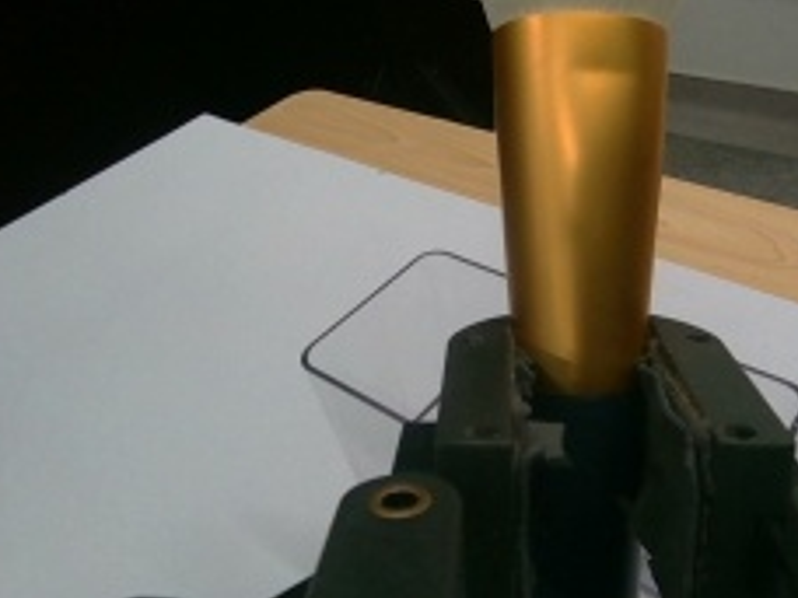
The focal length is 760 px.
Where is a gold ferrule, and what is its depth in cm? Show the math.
Pixel: (582, 61)
Edges: (581, 12), (581, 393)
Span in the image = 393 - 12 = 381 px
Actual span ≈ 4.2 cm
Depth = focal length · actual span / span in the image = 760 · 4.2 / 381 = 8.4 cm
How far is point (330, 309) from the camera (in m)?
0.396
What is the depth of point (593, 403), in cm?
9.1
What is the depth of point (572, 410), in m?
0.091
